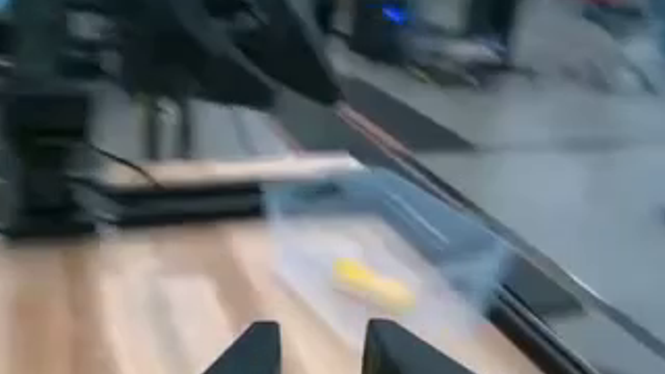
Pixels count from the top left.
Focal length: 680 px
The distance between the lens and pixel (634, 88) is 5747 millimeters.
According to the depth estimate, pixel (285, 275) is 631 millimeters from the camera.
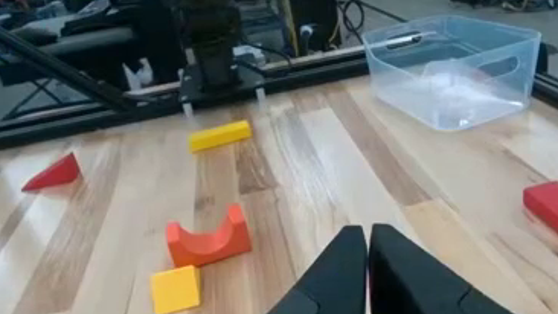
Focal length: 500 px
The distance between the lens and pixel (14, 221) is 522 millimeters.
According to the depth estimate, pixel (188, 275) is 361 millimeters from the camera.
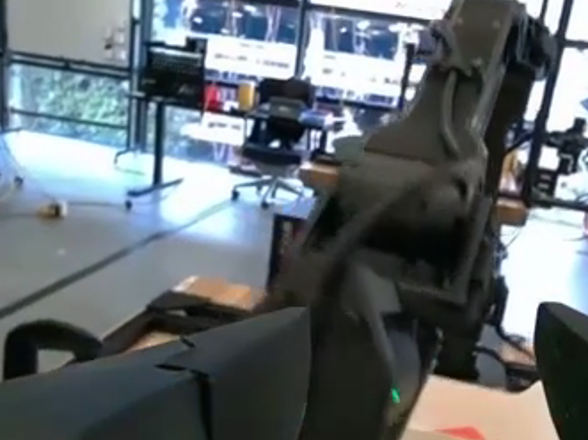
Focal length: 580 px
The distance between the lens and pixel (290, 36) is 4552 millimeters.
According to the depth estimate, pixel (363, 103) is 4459 millimeters from the camera.
